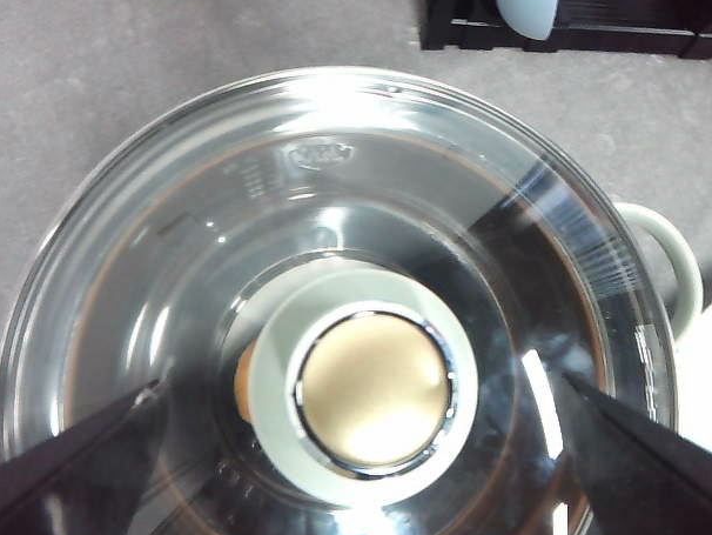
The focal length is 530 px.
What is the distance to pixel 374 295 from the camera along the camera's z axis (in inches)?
6.40

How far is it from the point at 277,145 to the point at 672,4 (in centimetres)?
34.3

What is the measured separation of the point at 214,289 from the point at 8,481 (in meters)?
0.20

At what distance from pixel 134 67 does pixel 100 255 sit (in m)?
0.20

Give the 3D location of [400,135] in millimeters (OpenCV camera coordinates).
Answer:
(18, -55, 222)

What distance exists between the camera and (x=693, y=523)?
0.07 meters

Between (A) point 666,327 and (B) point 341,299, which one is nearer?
(B) point 341,299

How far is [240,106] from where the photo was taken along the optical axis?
0.20m

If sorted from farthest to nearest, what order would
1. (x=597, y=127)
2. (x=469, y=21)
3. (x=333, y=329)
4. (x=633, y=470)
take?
(x=597, y=127), (x=469, y=21), (x=333, y=329), (x=633, y=470)

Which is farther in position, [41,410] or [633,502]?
[41,410]

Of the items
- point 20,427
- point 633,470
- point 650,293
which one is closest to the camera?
point 633,470

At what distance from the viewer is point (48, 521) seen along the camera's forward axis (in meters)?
0.07

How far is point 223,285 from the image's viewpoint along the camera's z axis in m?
0.28

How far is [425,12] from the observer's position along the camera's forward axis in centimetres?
37.5

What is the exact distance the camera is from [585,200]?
21.4 centimetres

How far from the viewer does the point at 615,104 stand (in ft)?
1.23

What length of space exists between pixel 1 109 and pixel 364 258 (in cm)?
25.1

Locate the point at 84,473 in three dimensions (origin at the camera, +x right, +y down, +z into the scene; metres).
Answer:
(-0.040, 0.031, 0.081)

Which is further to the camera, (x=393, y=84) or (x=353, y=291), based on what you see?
(x=393, y=84)

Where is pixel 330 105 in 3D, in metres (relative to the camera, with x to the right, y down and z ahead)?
(-0.010, -0.065, 0.213)

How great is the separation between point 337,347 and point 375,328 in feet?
0.04

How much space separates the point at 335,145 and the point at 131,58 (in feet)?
0.68

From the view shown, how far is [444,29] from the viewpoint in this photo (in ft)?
1.17
